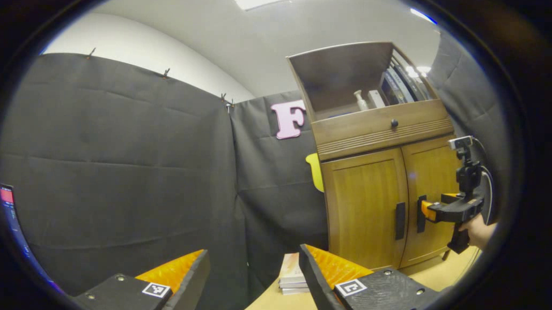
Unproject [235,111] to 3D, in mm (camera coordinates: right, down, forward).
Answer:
(-298, -382, 1231)

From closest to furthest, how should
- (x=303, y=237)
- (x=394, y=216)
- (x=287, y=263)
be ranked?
(x=394, y=216) → (x=287, y=263) → (x=303, y=237)

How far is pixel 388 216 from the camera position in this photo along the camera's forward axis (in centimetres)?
44.8

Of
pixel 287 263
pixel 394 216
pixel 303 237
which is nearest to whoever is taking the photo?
pixel 394 216

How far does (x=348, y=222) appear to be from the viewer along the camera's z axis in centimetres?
49.6

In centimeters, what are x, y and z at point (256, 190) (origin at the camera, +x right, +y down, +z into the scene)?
(-12.5, 26.2, 107.3)

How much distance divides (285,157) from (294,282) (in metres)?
0.816

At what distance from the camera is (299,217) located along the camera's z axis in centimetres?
100.1

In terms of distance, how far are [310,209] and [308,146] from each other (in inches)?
17.81

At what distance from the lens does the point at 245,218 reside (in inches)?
41.04

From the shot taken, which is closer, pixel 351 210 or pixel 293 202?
pixel 351 210

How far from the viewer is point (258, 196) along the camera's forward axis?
1063 millimetres

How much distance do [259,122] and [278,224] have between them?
0.796 meters

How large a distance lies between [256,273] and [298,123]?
4.123 ft

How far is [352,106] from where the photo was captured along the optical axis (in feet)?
2.780

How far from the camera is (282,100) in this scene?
121.5 centimetres

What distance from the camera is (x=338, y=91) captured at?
0.897 m

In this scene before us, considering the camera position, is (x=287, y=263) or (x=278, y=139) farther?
(x=278, y=139)

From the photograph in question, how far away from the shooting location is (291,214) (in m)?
1.012

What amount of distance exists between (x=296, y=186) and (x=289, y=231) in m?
0.330

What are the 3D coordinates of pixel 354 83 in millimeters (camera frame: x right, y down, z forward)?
(472, -472, 850)

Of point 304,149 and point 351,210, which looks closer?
point 351,210

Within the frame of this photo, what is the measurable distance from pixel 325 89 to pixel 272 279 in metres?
1.489
